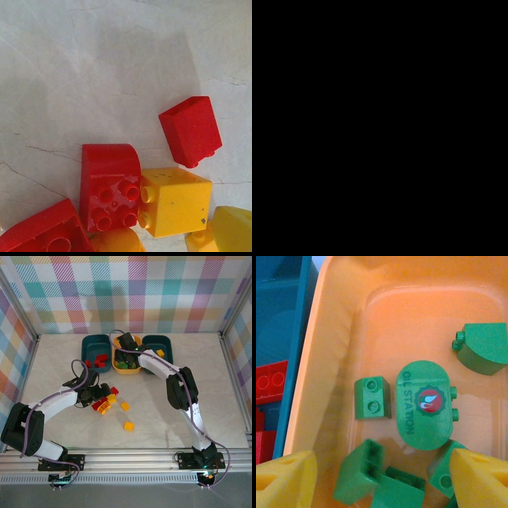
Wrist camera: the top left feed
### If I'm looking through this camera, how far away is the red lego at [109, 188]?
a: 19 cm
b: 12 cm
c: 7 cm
b

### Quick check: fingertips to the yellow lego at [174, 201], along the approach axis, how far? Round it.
3 cm

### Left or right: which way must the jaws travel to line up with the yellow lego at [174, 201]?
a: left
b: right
b

